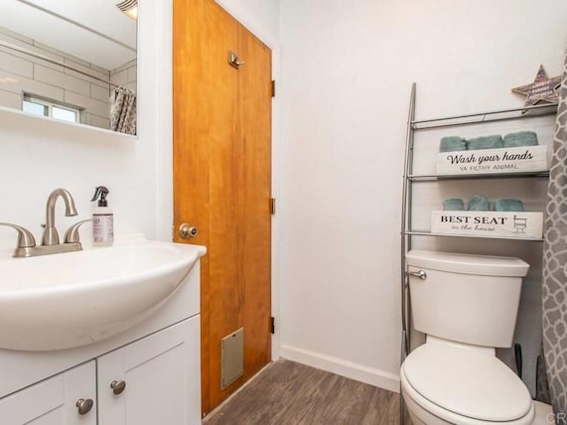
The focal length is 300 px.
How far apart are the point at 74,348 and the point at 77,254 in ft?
1.02

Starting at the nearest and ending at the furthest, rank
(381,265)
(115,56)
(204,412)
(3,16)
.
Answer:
(3,16)
(115,56)
(204,412)
(381,265)

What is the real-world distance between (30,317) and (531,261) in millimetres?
1735

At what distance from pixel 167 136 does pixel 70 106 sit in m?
0.34

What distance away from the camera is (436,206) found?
1500 mm

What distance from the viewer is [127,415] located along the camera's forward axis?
2.46 feet

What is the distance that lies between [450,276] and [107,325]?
125 centimetres

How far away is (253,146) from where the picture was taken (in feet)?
5.56

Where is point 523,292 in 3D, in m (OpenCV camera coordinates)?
(1.08, 0.36, 1.34)

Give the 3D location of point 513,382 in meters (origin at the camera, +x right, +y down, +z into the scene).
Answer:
(0.76, 0.56, 0.98)

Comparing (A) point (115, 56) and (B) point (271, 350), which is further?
(B) point (271, 350)

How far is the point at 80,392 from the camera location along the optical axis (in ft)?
2.14

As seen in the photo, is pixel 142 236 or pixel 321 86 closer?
pixel 142 236

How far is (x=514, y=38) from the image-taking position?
1336 millimetres

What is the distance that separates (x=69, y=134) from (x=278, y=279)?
54.9 inches

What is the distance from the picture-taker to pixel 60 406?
2.04 ft

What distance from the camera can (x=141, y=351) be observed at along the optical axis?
777 millimetres

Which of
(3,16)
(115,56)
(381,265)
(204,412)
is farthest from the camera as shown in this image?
(381,265)

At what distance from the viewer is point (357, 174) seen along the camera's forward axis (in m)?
1.70

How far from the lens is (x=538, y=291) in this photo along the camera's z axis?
1310 millimetres

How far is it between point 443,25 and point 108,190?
5.59 feet

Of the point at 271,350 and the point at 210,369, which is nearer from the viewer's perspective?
the point at 210,369

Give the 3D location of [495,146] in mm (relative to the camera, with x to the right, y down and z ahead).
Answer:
(891, -279, 1257)
